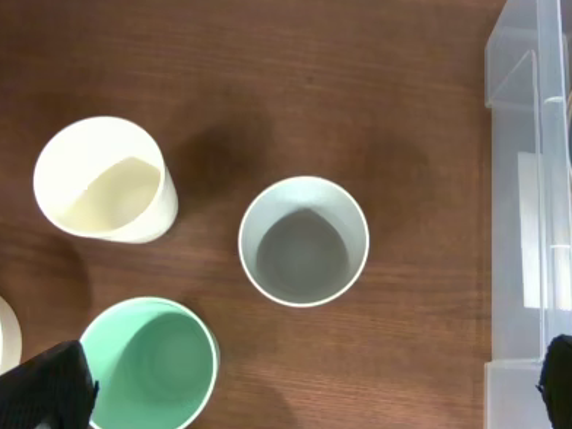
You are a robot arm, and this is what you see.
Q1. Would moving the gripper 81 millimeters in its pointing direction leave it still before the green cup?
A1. Yes.

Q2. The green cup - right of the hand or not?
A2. No.

